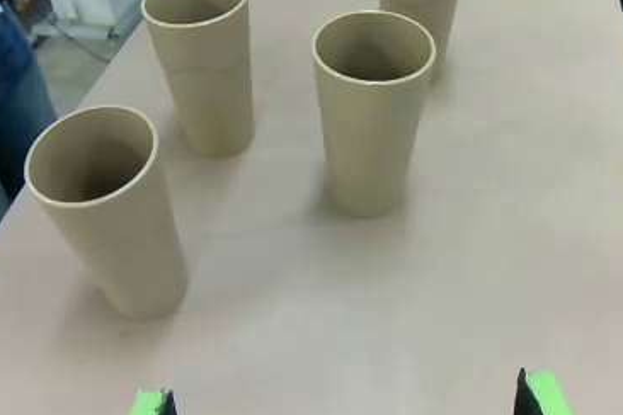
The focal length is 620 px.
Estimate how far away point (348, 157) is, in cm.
46.8
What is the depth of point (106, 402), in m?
0.437
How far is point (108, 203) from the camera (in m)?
0.351
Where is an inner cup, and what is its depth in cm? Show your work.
Location: (91, 152)
Opposite edges: (28, 178), (154, 131)
Size in pixels = sqrt((154 - 28)^2 + (178 - 131)^2) = 134 px
Actual size ≈ 8.7 cm
Depth = focal length * actual size / size in pixels = 620 * 8.7 / 134 = 40.3 cm
